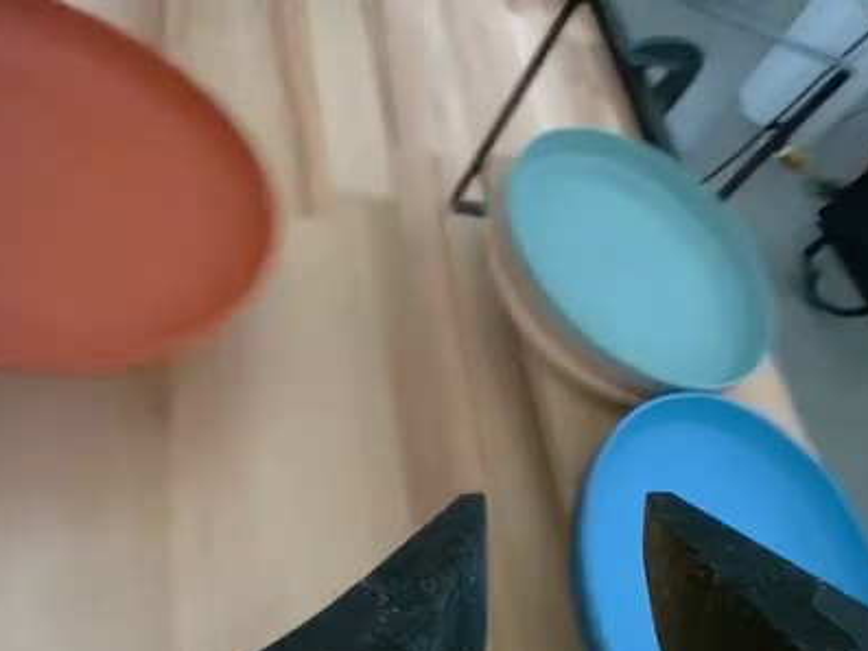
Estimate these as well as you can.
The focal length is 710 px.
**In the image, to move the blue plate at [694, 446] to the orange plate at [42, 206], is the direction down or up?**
Up.

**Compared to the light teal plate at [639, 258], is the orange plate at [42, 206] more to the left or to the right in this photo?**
Left.

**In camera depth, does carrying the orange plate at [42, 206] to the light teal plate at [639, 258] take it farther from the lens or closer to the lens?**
Farther.

